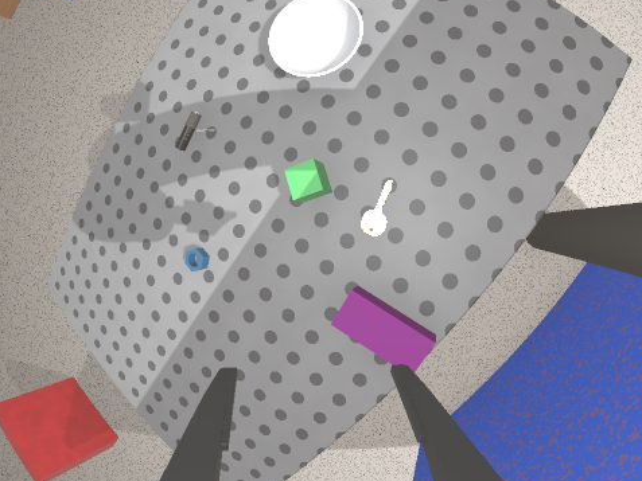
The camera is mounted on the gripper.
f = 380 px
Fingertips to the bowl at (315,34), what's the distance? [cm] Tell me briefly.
About 36.2 cm straight-line.
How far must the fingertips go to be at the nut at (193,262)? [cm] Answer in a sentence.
The nut at (193,262) is 32.3 cm away.
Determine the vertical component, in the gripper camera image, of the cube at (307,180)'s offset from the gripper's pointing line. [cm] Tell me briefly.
3.4 cm up relative to the gripper axis.
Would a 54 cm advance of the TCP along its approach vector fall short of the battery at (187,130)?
nope
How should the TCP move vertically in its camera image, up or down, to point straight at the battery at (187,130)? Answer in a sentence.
Go up to aim at the battery at (187,130).
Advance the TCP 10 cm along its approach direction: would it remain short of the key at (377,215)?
yep
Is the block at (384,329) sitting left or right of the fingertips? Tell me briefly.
Right, that's it.
